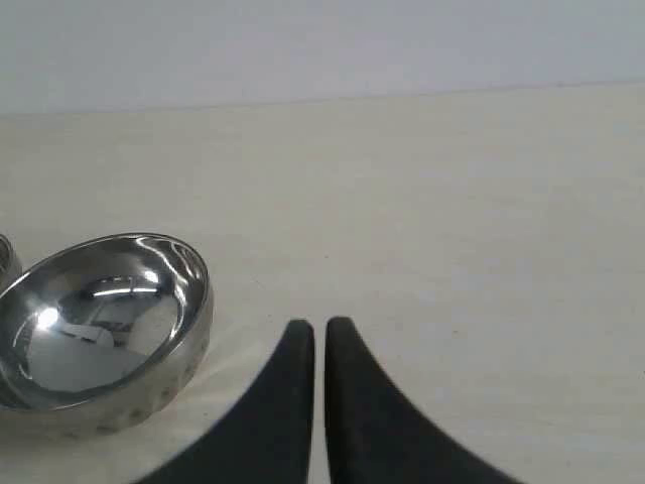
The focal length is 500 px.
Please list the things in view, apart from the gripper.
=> Two shiny metal bowls, pale surface, pale background
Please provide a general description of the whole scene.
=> A pale, flat surface fills most of the view, with a plain, pale background behind it. A shiny metal bowl lies at the left, with part of another behind it at the edge of the view. Two dark gripper fingers extend upward from the bottom.
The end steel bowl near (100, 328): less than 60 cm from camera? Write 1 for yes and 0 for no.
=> 1
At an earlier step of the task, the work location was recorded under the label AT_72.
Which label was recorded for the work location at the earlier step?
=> AT_72
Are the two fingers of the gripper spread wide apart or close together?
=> The two fingers are close together, with only a narrow gap between them.
